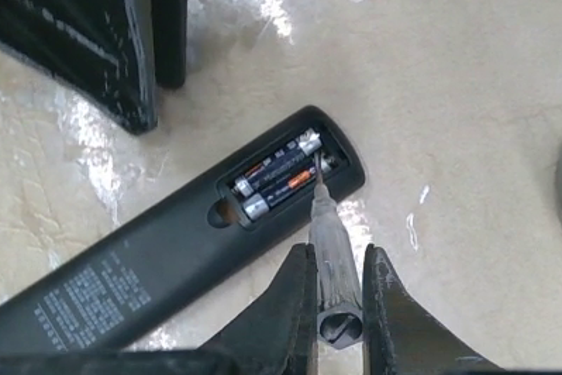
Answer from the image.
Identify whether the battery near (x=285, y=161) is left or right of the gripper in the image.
left
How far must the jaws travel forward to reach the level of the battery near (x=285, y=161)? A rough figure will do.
9 cm
